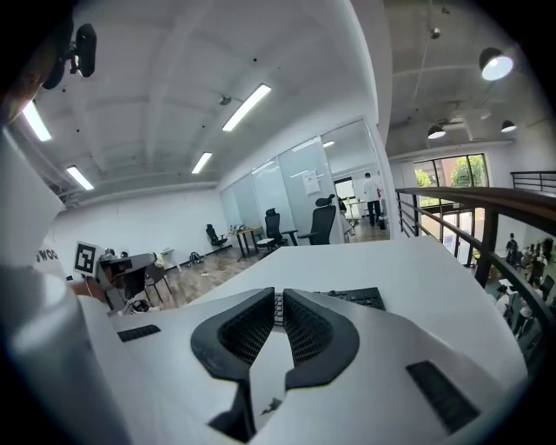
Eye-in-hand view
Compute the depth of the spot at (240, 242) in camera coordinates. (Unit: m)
3.482m
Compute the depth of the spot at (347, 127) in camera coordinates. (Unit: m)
1.954m
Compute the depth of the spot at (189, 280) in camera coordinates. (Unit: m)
2.514m
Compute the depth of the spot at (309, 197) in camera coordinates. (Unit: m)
2.730m
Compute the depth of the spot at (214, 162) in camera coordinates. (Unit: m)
4.398m
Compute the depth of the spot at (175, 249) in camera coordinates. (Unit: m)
3.690m
